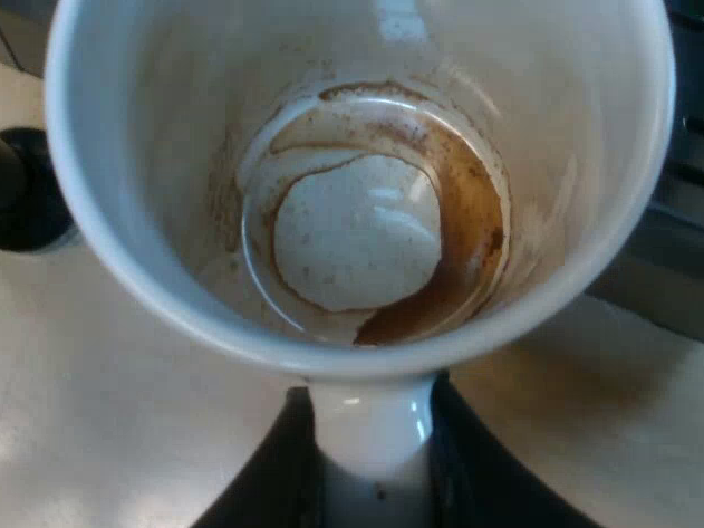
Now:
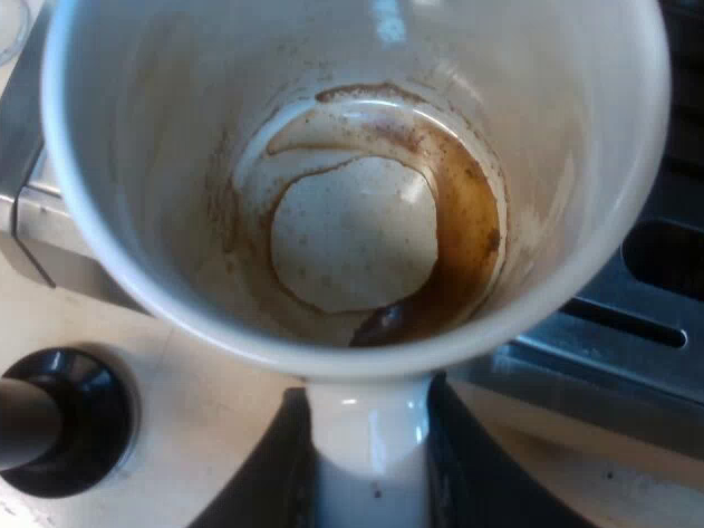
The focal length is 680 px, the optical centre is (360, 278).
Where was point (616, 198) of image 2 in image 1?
moved
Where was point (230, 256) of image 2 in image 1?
moved
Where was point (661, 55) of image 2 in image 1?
moved
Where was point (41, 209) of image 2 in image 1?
out of view
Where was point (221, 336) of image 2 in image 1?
moved
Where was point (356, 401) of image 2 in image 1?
moved
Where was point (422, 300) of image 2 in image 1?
moved
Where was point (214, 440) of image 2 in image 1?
hidden
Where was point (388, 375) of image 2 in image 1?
moved
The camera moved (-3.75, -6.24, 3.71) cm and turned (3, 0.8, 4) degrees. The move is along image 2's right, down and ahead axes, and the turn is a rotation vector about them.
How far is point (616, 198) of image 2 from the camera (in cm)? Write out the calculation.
Match in image 1: it moved, so can't triangulate
Depth ≈ 9.5 cm
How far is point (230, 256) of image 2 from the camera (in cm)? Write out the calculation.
Match in image 1: it moved, so can't triangulate
Depth ≈ 15.6 cm
